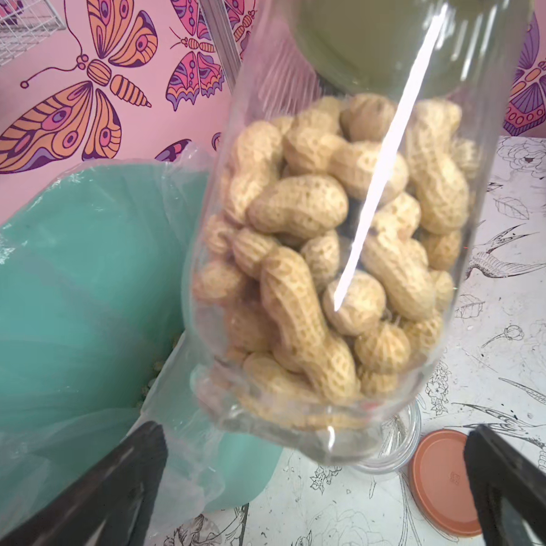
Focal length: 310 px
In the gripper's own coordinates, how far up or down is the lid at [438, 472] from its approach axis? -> The gripper should go 21.6 centimetres down.
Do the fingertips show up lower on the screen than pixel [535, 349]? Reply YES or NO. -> YES.
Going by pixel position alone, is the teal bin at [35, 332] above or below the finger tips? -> In the photo, the teal bin at [35, 332] is above the finger tips.
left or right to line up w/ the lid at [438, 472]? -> From what I can see, right.
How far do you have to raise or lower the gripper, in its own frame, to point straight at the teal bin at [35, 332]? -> Move the gripper 7.4 centimetres down.
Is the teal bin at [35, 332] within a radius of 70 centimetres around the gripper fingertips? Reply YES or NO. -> YES
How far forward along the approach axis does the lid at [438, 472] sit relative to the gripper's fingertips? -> 12.0 centimetres in the pointing direction.
